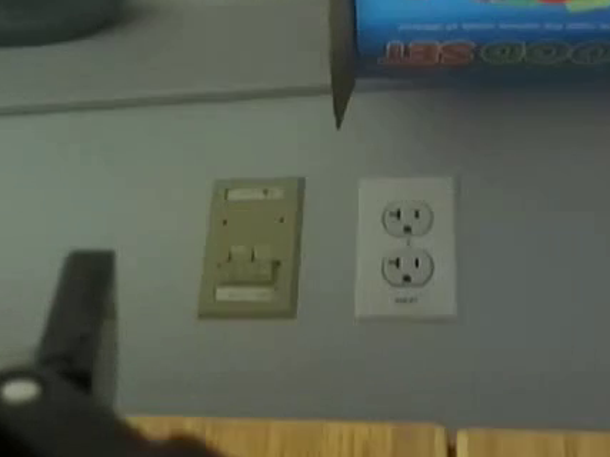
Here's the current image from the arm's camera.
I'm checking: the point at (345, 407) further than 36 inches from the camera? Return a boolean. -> False
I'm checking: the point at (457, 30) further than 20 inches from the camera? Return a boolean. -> True
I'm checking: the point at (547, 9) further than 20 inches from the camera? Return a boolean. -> True
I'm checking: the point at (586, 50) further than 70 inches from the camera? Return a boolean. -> False
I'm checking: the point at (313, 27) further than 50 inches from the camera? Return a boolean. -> False
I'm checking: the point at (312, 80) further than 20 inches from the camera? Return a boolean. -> True
